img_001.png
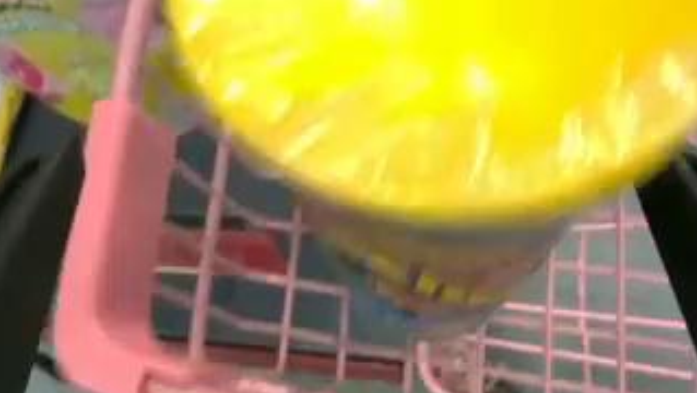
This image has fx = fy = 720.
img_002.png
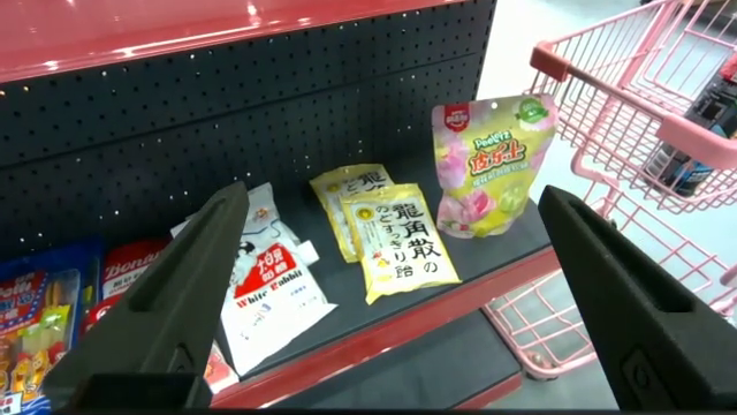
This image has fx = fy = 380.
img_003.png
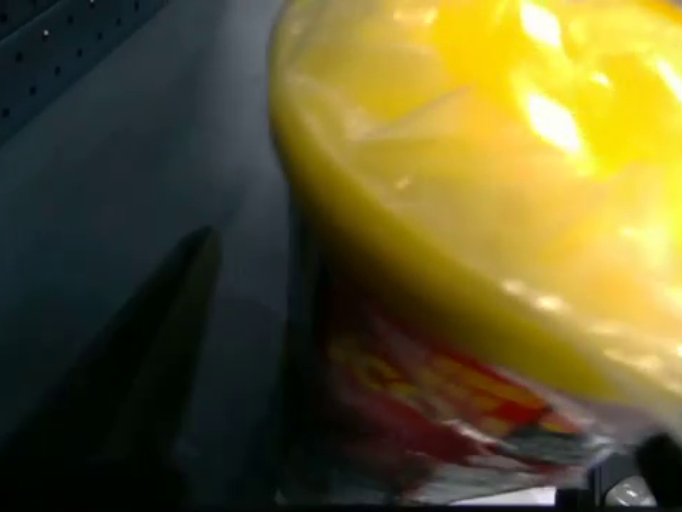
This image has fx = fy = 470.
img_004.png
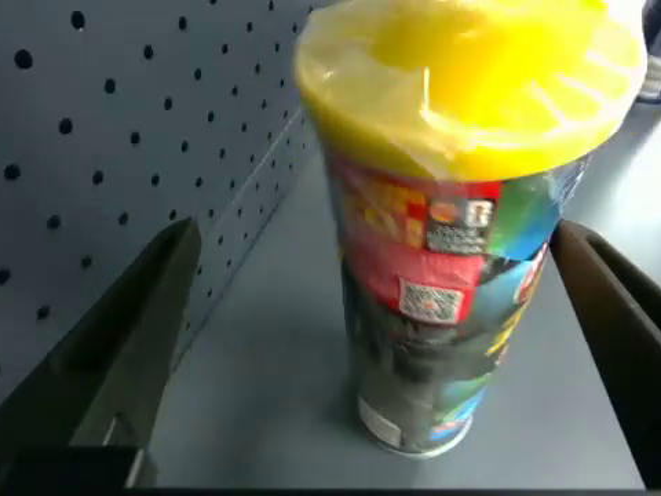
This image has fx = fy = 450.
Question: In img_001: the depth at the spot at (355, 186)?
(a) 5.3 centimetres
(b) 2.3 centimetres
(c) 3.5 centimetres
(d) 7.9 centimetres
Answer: (d) 7.9 centimetres

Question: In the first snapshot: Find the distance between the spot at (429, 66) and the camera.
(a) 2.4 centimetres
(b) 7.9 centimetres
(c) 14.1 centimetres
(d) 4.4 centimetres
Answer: (b) 7.9 centimetres

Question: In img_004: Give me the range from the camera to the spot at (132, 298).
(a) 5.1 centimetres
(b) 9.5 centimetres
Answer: (b) 9.5 centimetres

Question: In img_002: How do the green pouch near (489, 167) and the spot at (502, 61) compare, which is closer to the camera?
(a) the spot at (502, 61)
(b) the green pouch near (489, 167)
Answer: (b) the green pouch near (489, 167)

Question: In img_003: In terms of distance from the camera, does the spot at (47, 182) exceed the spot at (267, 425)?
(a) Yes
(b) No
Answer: (a) Yes

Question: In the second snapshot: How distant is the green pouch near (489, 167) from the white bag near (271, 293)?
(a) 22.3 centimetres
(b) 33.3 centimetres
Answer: (b) 33.3 centimetres

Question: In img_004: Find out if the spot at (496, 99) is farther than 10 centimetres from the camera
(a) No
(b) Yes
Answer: (a) No

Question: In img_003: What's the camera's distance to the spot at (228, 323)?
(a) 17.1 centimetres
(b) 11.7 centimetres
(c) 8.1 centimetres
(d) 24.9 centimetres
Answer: (d) 24.9 centimetres

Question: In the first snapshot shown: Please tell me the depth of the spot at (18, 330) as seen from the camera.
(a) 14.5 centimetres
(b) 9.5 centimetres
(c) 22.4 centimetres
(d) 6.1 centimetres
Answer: (b) 9.5 centimetres

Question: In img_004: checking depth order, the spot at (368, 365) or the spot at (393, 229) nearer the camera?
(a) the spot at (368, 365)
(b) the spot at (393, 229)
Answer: (b) the spot at (393, 229)

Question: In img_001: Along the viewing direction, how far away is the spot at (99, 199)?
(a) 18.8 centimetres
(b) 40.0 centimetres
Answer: (a) 18.8 centimetres

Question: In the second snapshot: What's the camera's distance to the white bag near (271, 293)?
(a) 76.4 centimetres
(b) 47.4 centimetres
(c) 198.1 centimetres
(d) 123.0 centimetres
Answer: (b) 47.4 centimetres

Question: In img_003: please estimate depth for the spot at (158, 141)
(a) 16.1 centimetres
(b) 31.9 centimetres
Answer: (b) 31.9 centimetres

